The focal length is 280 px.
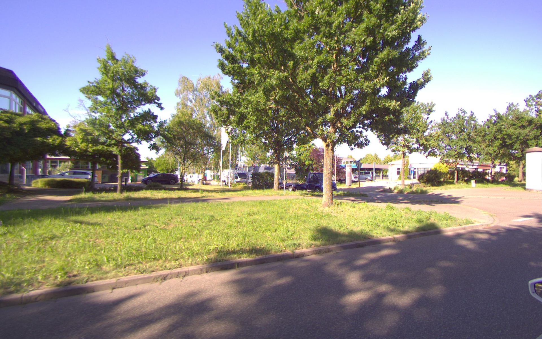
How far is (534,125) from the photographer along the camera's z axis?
31.6 m

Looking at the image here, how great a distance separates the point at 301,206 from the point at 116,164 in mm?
13549

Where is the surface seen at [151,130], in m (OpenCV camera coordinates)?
(-7.05, -2.27, 16.08)

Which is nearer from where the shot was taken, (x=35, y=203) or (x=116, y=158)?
(x=35, y=203)

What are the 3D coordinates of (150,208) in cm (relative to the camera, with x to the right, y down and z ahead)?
(-464, 135, 1052)

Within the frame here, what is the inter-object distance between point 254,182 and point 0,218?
1984 centimetres

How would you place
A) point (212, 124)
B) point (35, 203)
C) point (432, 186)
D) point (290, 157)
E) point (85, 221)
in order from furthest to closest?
1. point (290, 157)
2. point (212, 124)
3. point (432, 186)
4. point (35, 203)
5. point (85, 221)

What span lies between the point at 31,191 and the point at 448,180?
4235 centimetres

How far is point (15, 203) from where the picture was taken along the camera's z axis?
37.0ft

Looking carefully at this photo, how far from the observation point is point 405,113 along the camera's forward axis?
2813cm

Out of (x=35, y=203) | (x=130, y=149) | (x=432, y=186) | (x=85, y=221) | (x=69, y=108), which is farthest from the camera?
(x=432, y=186)

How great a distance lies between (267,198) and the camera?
14312 mm

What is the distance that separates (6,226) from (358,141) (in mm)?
14346

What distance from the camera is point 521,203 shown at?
16.0 m

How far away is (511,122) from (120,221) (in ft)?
143

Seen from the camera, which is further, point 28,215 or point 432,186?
point 432,186

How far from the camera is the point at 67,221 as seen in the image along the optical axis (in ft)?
26.2

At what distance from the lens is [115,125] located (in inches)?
578

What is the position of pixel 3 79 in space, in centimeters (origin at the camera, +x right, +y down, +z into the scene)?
(-1985, -649, 2045)

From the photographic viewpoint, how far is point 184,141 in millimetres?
20731

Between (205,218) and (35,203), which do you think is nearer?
(205,218)

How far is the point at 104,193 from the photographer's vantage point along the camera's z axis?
581 inches

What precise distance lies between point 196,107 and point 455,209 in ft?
98.8
